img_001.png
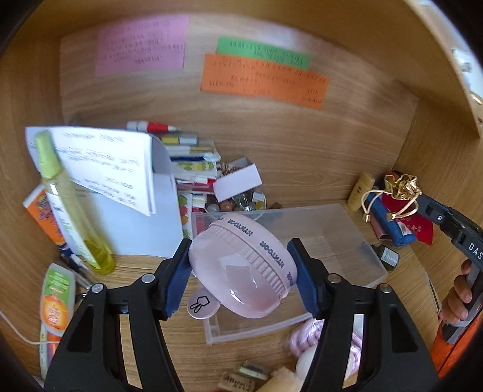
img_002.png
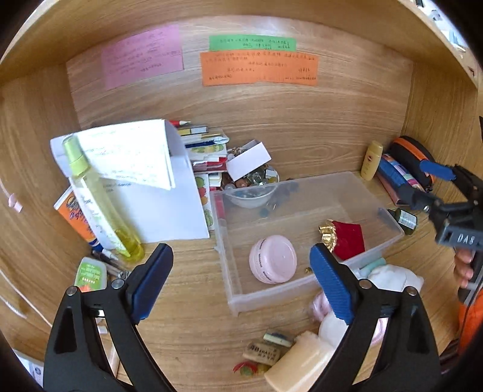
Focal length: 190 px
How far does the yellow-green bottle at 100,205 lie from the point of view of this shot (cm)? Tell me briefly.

18.5 cm.

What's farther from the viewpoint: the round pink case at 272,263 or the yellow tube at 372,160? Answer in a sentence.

The more distant is the yellow tube.

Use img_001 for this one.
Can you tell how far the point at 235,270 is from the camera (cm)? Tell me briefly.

Close to 7.9 cm.

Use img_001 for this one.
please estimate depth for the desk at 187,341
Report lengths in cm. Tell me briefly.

About 17.2 cm.

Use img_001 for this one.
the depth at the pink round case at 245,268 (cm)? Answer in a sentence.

Its depth is about 7.9 cm.

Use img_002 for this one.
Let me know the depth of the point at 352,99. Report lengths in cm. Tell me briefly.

Depth: 31.0 cm.

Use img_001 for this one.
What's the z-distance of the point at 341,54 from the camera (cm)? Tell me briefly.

21.5 cm, roughly.

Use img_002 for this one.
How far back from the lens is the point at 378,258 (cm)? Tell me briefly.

Approximately 22.6 cm.

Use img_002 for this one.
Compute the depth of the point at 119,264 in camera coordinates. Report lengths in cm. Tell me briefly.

24.7 cm from the camera.

